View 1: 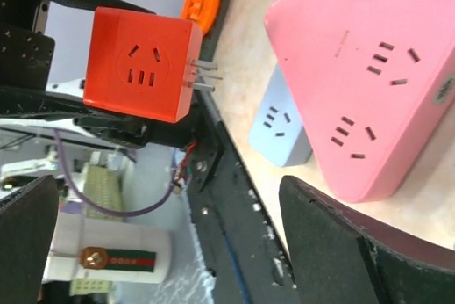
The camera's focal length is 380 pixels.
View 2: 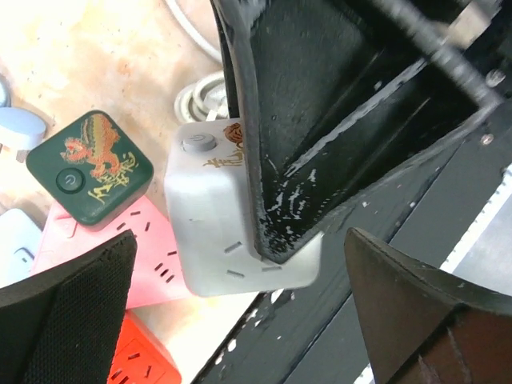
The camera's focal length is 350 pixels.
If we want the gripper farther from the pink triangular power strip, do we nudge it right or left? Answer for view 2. right
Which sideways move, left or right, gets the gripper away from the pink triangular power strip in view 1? left
